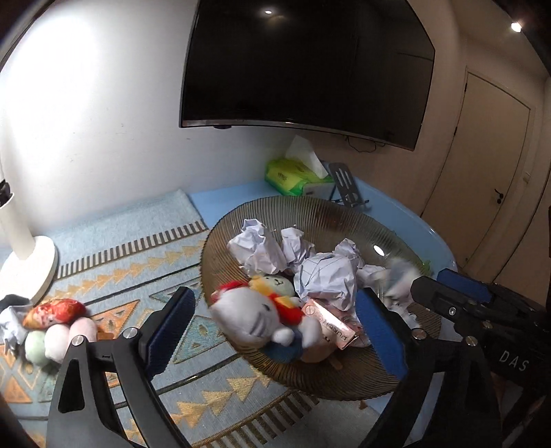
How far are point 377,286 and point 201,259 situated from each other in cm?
18.2

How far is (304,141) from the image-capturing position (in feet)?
1.404

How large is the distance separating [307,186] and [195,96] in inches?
10.22

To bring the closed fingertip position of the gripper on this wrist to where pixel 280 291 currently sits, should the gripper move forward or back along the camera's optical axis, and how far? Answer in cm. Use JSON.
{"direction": "forward", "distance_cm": 6.0}

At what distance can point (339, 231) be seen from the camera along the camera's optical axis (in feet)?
0.969

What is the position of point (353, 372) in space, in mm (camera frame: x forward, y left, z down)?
(151, -72, 128)

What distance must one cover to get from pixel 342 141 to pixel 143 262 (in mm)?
588

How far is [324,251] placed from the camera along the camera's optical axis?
0.926 ft

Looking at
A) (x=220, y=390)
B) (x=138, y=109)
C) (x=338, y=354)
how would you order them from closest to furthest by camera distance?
1. (x=220, y=390)
2. (x=338, y=354)
3. (x=138, y=109)

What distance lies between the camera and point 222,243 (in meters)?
0.210

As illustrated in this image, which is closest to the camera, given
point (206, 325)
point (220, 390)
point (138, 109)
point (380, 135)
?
point (220, 390)

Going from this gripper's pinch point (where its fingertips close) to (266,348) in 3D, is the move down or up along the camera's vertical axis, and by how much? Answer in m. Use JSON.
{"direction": "down", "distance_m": 0.047}

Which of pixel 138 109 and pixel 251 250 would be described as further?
pixel 138 109

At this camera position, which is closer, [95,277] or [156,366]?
[156,366]

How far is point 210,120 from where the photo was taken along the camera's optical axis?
0.237 metres

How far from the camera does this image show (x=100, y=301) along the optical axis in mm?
177

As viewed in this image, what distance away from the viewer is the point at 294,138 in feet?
1.523

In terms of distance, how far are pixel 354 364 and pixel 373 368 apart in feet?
0.067

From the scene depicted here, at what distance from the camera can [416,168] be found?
1120 mm

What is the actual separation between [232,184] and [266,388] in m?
0.388

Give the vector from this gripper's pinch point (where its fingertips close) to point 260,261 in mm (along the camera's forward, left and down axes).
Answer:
(78, 13, -4)

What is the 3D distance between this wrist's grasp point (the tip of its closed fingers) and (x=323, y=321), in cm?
7.1

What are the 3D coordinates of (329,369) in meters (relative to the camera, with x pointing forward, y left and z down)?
(0.157, -0.051, 0.126)

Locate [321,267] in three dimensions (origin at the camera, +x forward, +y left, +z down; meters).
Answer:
(0.193, -0.046, 0.035)

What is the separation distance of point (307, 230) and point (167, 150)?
0.269 metres

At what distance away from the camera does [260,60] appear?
218 millimetres
